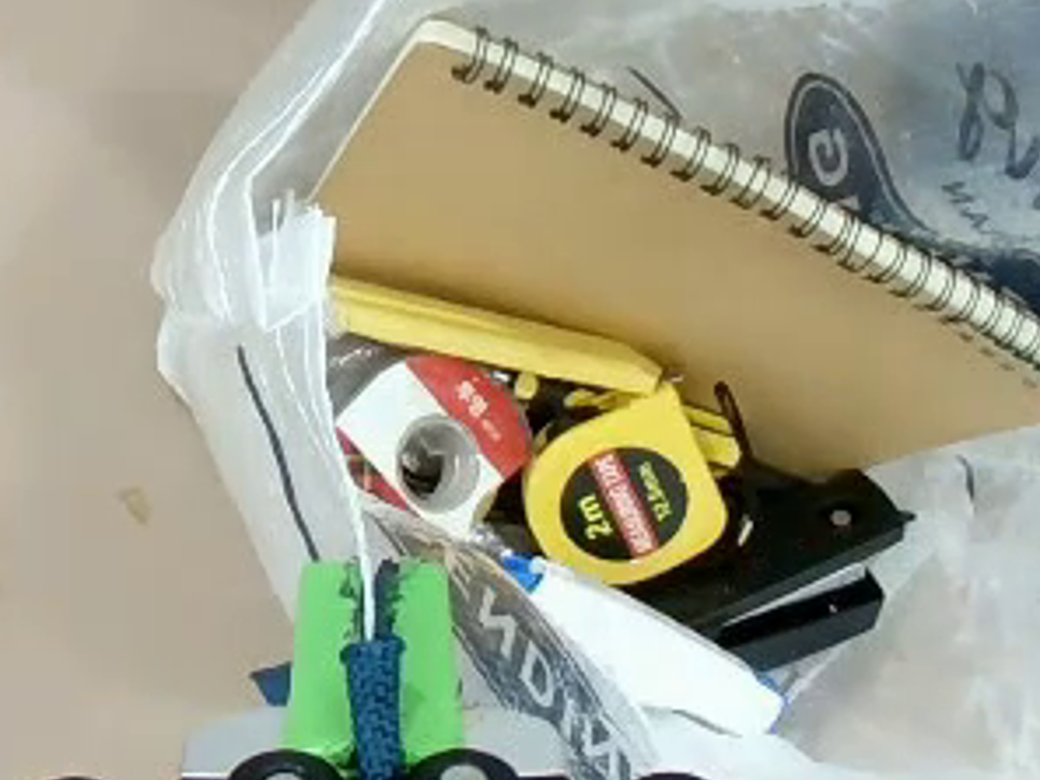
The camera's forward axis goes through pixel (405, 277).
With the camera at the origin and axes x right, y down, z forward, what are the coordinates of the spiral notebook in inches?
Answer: [3.5, 0.2, 10.8]
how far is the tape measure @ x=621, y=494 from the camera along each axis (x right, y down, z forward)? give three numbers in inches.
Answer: [2.3, 2.3, 13.2]
